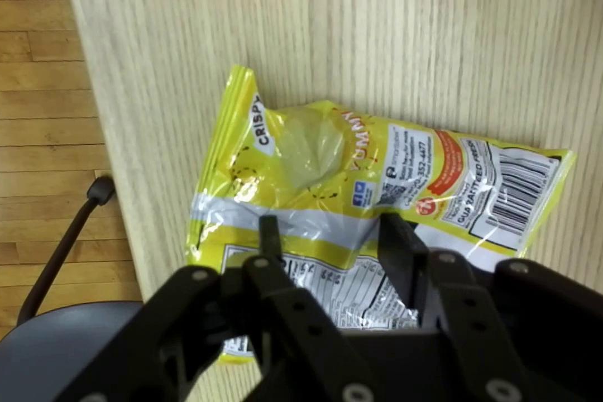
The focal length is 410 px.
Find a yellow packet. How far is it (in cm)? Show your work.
Position in the image: (333, 196)
Edges: (201, 173), (522, 256)
Apparent span = √((522 − 201)² + (256 − 173)²) = 332 px
Actual span ≈ 14.0 cm
Depth = focal length × actual span ÷ apparent span = 410 × 14.0 ÷ 332 = 17.3 cm
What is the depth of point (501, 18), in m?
0.173
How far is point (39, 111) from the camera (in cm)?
86.8
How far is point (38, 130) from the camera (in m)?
0.882
